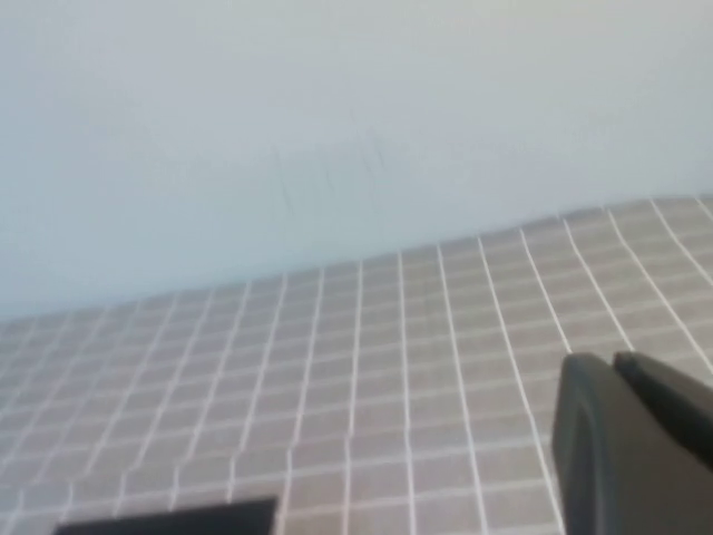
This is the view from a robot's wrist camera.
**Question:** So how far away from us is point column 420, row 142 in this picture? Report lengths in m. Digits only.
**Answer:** 0.765

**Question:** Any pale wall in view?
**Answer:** Yes.

